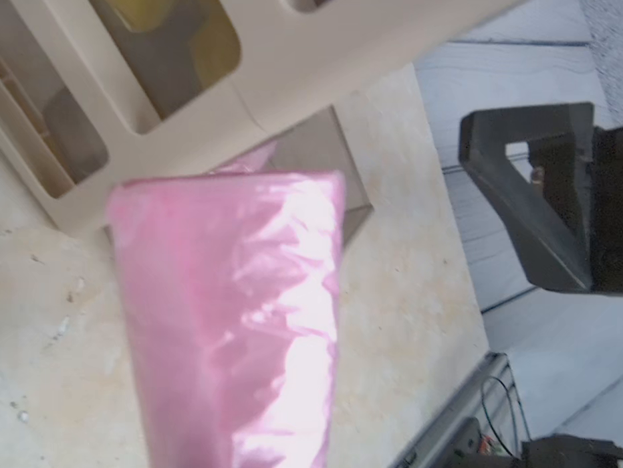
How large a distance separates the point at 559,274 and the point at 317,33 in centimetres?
11.9

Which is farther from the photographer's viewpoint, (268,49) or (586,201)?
(586,201)

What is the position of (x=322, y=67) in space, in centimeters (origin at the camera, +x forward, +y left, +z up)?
(12.0, -0.2, 4.0)

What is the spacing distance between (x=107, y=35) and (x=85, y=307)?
12.9 cm

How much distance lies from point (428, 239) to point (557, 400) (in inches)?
14.03

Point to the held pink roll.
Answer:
[235,369]

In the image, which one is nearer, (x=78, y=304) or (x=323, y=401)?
(x=323, y=401)

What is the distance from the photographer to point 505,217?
15.7cm

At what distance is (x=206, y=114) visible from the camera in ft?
0.458

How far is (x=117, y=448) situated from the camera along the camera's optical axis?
21.5 centimetres

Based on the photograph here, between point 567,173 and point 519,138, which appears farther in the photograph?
point 567,173

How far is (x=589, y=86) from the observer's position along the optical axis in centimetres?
70.4

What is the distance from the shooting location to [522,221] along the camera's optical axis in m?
0.157

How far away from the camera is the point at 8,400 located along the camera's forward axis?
17.6 centimetres

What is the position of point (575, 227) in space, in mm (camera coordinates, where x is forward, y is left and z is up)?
(183, -91, 2)

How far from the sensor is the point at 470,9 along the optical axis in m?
0.105

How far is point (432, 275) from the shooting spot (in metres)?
0.609

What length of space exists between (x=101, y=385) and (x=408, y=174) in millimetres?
490
